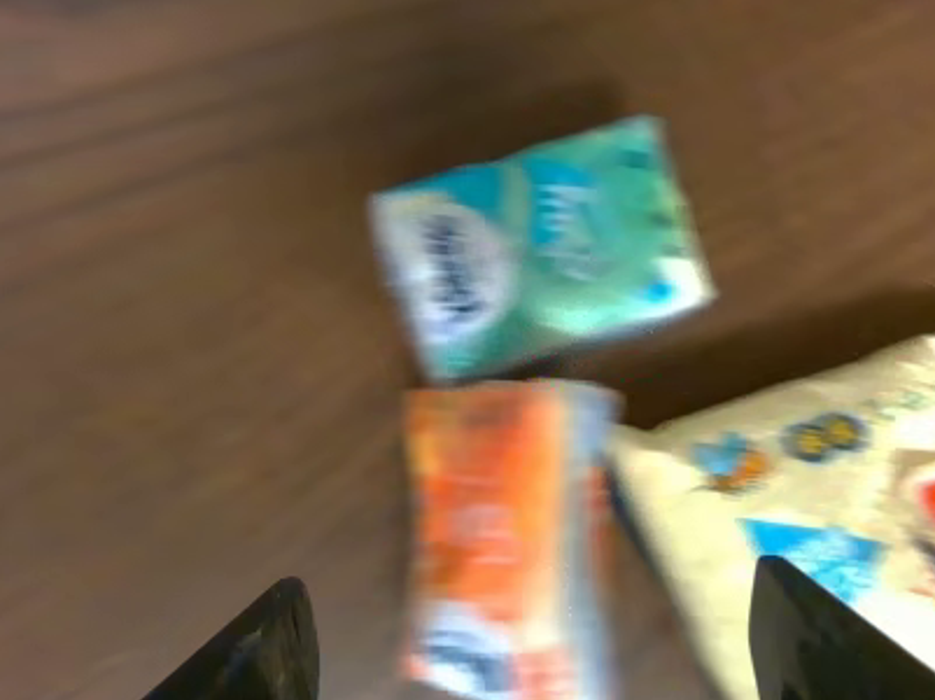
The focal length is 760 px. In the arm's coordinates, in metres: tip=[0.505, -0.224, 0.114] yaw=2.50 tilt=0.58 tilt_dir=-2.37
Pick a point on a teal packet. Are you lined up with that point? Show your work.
Teal packet: pixel (535, 243)
Spot straight below the gripper: (481, 563)
Error right in the image ≈ 0.013 m
Error up in the image ≈ 0.076 m
Image right, in the arm's axes = (cos(yaw), sin(yaw)) = (cos(2.50), sin(2.50)) = (-0.801, 0.598)
Image up, in the arm's axes = (-sin(yaw), cos(yaw)) = (-0.598, -0.801)
Move = error right · image right + error up · image up = 0.013 · (-0.801, 0.598) + 0.076 · (-0.598, -0.801) = (-0.056, -0.053) m
Target = tip + move = (0.505, -0.224) + (-0.056, -0.053) = (0.449, -0.277) m
Length of the move = √((-0.056)² + (-0.053)²) = 0.077 m
Lined up (within 0.02 m)? 0.077 ≥ 0.02, so no
